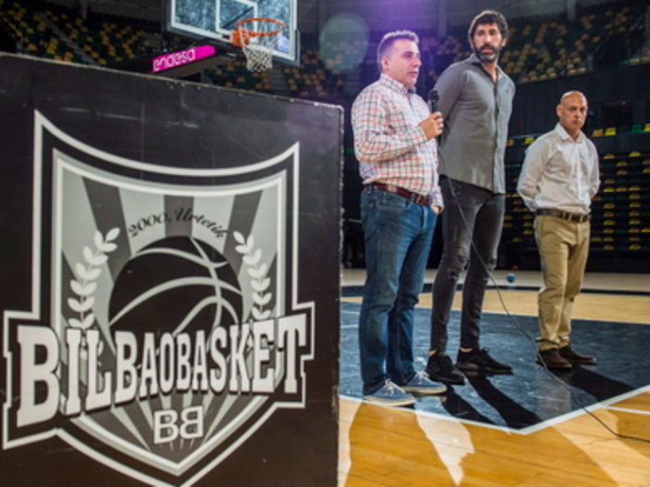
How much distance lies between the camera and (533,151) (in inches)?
132

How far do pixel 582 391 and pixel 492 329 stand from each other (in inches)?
76.2

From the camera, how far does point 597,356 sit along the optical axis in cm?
352

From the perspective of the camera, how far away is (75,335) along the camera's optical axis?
980mm

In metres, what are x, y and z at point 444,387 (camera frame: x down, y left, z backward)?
(0.56, -0.47, -2.64)

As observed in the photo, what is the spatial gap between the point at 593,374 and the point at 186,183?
2.50 m

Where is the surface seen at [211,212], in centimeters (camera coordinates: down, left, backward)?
(-5, 18, -109)

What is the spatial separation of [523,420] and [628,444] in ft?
1.14

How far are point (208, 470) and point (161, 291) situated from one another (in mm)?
303

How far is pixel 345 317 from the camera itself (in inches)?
215

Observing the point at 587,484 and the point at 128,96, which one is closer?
the point at 128,96

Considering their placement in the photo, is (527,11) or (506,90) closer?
(506,90)

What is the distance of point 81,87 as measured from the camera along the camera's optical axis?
98 centimetres

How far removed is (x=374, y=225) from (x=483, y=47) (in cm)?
107

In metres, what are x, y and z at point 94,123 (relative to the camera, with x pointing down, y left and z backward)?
(-0.18, 0.34, -1.00)

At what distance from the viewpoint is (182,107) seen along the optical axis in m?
1.07

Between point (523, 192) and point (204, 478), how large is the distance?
266 centimetres

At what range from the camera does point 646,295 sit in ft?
26.3

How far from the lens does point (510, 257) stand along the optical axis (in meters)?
14.8

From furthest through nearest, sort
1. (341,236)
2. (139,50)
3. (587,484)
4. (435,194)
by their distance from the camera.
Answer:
(139,50) > (435,194) > (587,484) > (341,236)

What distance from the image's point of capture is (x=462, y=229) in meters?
2.81

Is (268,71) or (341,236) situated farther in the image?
(268,71)

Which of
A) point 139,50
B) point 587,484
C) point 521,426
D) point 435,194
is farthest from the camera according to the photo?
point 139,50
